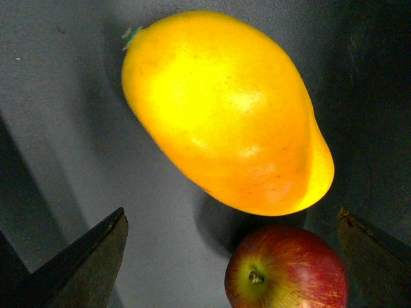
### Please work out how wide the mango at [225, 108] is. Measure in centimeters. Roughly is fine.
6

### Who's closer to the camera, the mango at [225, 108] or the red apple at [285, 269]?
mango

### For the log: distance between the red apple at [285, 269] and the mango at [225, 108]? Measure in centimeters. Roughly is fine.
10

